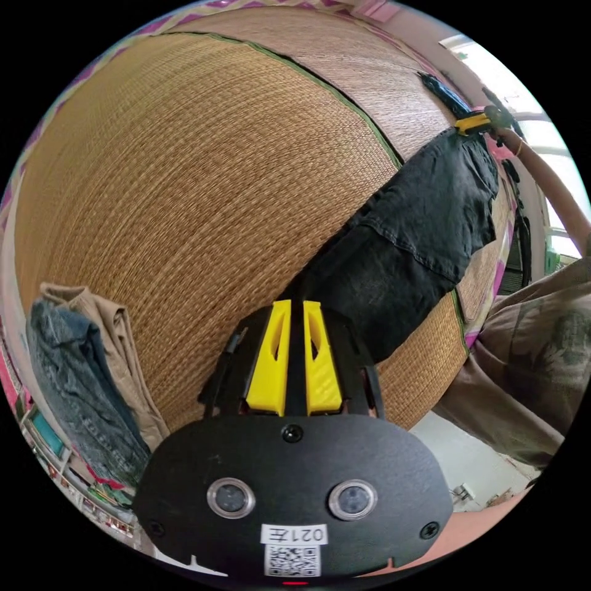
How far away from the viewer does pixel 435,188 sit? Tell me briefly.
21.8 cm or so.
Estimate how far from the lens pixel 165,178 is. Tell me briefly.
Somewhere near 13.6 cm.
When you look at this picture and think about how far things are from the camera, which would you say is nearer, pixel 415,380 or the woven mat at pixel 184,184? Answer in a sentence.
The woven mat at pixel 184,184 is closest.
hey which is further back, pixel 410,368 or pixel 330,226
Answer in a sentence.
Pixel 410,368, it's more distant.
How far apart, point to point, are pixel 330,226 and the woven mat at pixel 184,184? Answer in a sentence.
I'd say 18.0 cm.
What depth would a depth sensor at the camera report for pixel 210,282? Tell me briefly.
Around 17.8 cm.
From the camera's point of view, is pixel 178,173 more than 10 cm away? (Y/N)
Y
